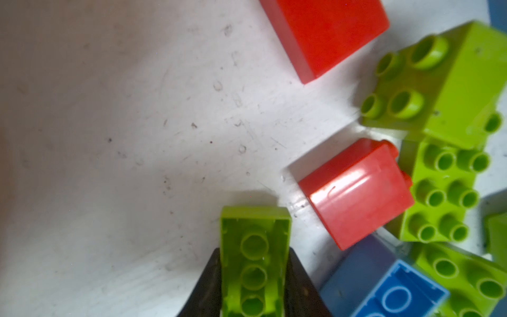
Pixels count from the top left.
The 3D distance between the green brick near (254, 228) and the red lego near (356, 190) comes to 5 cm.
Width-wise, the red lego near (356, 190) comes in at 4 cm.
